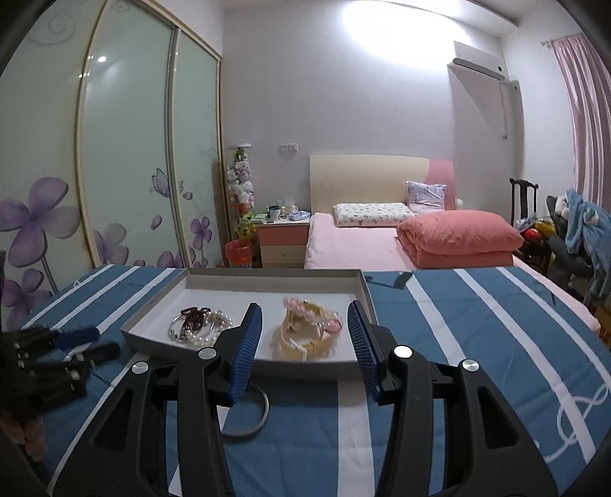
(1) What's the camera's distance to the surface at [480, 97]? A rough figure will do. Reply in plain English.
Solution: About 1689 mm.
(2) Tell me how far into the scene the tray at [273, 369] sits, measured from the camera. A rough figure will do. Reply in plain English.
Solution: It's 209 mm away.
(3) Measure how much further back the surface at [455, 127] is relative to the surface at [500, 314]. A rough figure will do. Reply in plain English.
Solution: Roughly 1598 mm farther from the camera.
